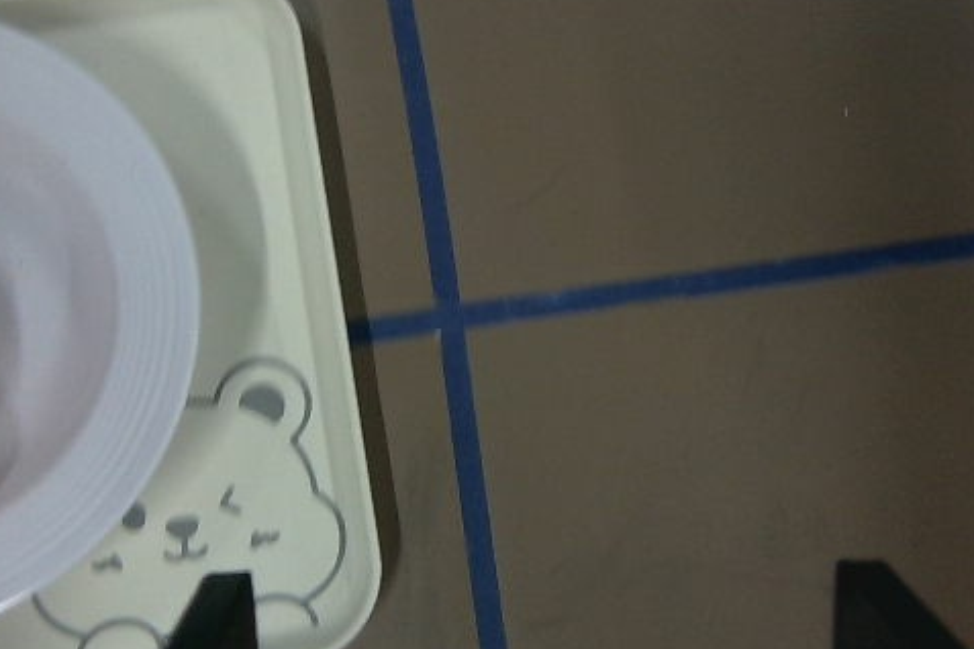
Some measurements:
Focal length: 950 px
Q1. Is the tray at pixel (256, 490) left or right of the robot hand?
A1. left

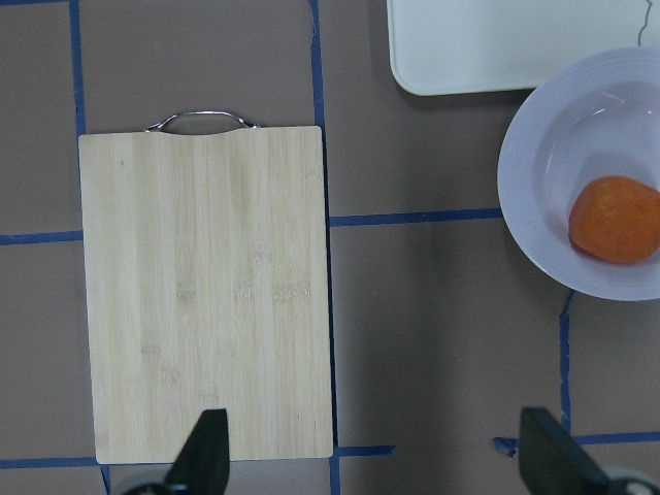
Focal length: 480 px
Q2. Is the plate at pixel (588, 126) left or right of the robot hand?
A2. right

